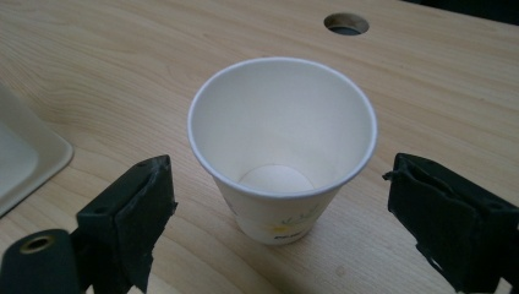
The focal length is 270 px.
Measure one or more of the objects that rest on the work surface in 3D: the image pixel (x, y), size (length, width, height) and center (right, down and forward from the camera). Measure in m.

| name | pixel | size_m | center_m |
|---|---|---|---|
| white paper cup | [278, 137] | [0.069, 0.068, 0.082] | [0.009, 0.012, 0.136] |

